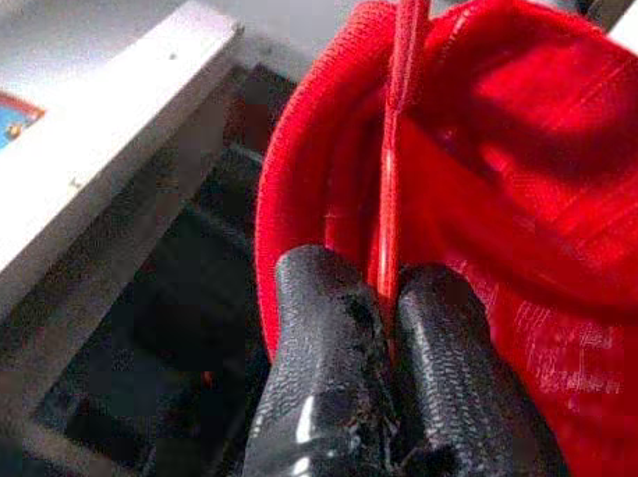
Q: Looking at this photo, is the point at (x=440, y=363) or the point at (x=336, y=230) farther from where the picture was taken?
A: Of the point at (x=440, y=363) and the point at (x=336, y=230), the camera is farther from the point at (x=336, y=230).
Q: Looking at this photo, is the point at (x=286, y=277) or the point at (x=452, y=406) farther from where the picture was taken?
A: Of the point at (x=286, y=277) and the point at (x=452, y=406), the camera is farther from the point at (x=286, y=277).
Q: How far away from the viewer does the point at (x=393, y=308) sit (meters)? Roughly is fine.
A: From the viewpoint of this photo, the point at (x=393, y=308) is 0.08 m away.
